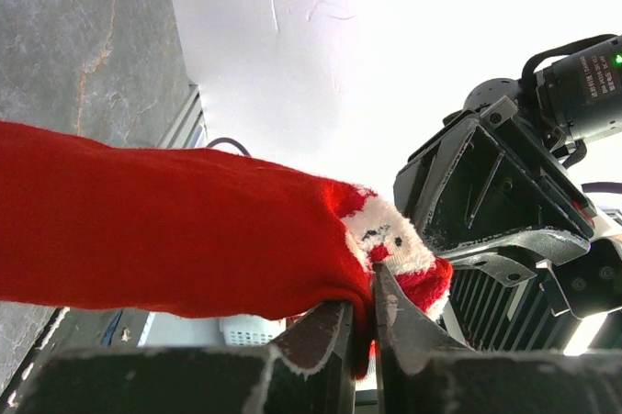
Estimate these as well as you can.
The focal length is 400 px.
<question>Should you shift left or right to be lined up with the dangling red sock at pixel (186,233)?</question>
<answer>Left.</answer>
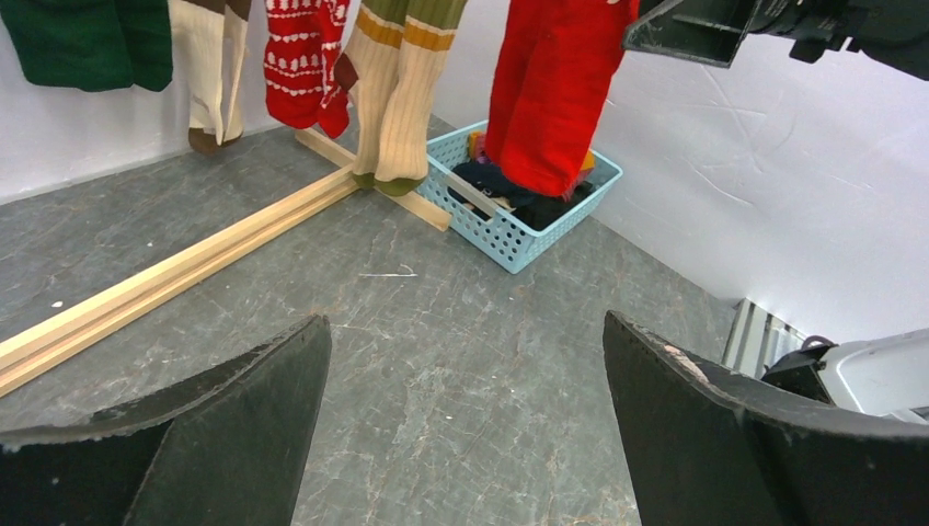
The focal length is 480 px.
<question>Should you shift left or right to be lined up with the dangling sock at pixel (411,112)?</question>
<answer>Left.</answer>
